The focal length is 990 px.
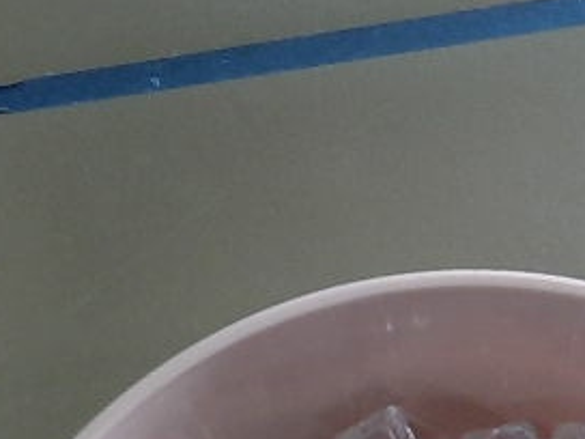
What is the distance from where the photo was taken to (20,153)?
0.31 m

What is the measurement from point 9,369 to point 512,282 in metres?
0.17

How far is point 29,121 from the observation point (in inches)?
12.25

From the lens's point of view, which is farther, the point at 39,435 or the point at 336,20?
the point at 336,20

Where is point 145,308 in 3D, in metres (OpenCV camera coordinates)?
(-0.043, 0.026, 0.292)

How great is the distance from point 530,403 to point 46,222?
0.512ft

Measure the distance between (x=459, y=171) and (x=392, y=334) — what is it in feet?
0.34

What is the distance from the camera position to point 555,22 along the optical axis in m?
0.30

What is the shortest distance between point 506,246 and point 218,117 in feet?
0.31

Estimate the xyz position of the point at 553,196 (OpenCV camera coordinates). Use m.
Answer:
(0.075, -0.006, 0.286)

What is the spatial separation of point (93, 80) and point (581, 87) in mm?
147

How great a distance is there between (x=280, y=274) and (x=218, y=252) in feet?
0.07

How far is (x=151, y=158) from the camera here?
0.30m

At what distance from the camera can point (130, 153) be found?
30.5 centimetres

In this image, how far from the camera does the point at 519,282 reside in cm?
18.0

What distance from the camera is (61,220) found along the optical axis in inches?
11.88

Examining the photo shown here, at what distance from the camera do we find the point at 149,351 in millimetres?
288

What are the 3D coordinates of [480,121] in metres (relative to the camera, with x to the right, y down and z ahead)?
(0.055, -0.029, 0.295)

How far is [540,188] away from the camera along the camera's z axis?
0.29 meters
